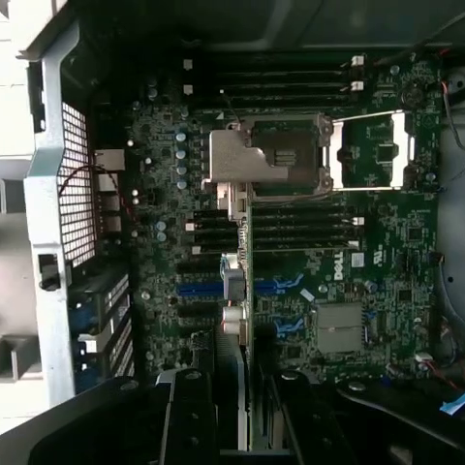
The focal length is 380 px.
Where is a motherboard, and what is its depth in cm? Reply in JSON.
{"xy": [342, 254], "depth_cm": 35.3}
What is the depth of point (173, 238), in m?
0.348
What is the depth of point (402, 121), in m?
0.292
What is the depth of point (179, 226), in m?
0.347
